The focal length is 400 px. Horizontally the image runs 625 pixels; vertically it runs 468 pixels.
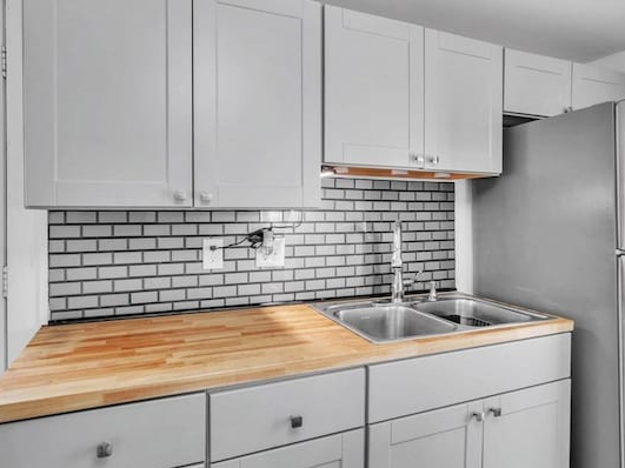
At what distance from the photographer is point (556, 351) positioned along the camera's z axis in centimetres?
169

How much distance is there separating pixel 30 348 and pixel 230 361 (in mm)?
678

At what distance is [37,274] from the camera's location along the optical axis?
1.57 metres

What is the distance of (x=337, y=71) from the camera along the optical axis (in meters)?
1.60

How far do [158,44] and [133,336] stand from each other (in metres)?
1.02

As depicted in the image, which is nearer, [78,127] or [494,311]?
[78,127]

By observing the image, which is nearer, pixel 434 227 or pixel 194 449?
pixel 194 449

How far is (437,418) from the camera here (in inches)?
56.4

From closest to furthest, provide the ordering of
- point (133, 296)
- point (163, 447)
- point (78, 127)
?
point (163, 447) < point (78, 127) < point (133, 296)

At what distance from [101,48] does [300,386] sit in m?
1.25

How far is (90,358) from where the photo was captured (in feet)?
4.07

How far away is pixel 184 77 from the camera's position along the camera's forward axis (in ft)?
4.59

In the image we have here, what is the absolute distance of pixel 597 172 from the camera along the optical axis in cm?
165

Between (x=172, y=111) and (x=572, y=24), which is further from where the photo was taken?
(x=572, y=24)

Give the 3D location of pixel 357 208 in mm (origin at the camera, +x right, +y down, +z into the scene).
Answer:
(233, -132, 2097)

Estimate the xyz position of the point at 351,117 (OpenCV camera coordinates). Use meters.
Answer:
(0.16, -0.48, 1.64)

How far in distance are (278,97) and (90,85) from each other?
0.63 meters

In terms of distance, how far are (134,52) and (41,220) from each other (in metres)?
0.75

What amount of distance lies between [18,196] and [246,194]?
0.88 meters

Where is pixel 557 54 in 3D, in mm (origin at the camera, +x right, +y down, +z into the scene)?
(1523, -1116, 2502)

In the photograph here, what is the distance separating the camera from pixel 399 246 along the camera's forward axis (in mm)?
2015

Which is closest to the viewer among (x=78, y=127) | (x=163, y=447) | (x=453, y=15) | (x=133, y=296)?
(x=163, y=447)

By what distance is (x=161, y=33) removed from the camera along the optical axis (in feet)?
4.49
